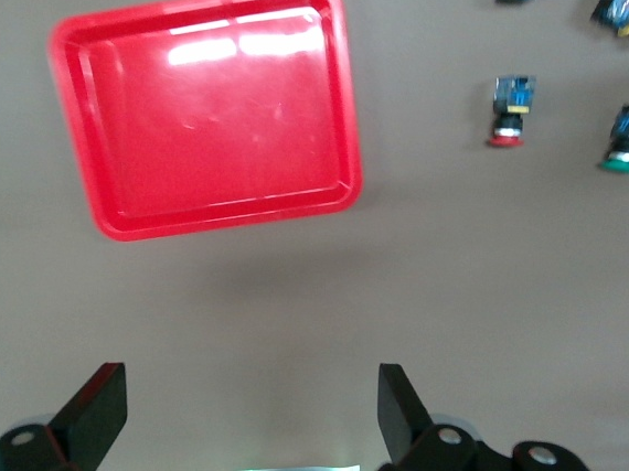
the 3d offset from hand to the red tray seen at x=209, y=107 in hand frame
Give it in m. Just the number. Positive means right and up and forward.
(-0.076, 0.155, 0.364)
